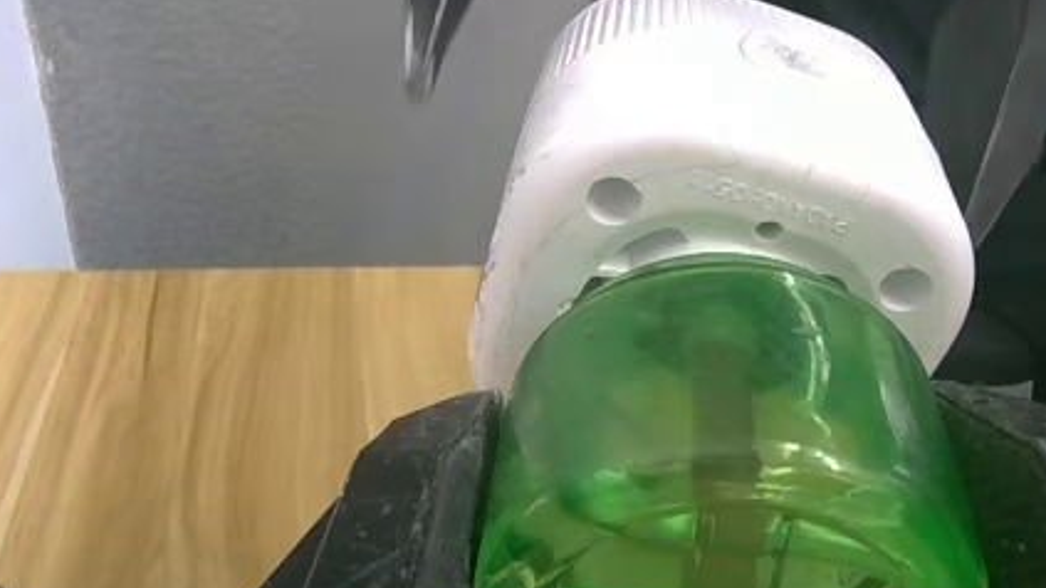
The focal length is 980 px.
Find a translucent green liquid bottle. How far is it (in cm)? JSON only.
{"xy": [728, 569], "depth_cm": 7.9}
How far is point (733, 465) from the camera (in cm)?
7.4
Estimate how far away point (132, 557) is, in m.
0.357
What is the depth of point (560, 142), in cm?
9.3
